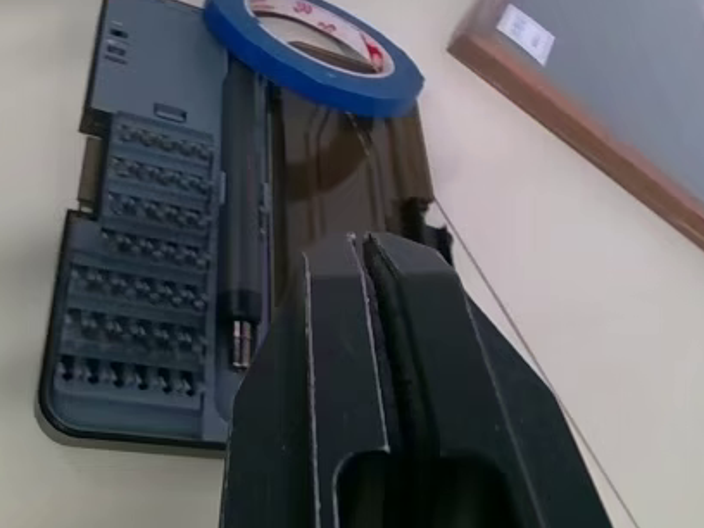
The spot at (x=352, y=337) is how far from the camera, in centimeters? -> Approximately 6.9 centimeters.
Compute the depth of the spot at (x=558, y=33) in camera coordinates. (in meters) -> Roughly 0.461 meters.
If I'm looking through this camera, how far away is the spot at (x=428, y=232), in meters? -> It's 0.320 meters away.
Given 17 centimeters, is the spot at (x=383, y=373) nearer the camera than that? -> Yes
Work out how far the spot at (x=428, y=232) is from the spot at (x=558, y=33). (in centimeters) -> It comes to 22.1 centimeters.
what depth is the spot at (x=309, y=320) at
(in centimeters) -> 7.1 centimeters.
